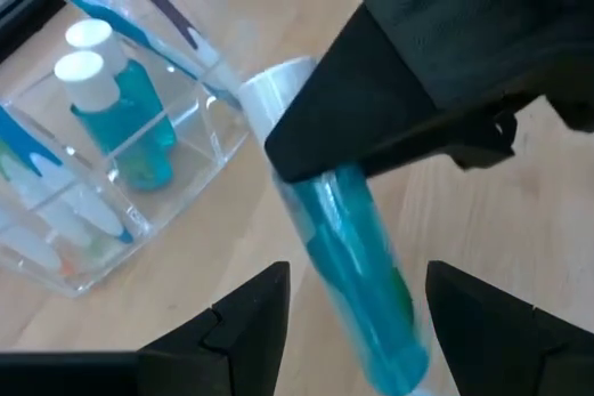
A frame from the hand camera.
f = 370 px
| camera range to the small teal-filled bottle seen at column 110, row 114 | 19cm |
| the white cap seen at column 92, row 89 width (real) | 2cm |
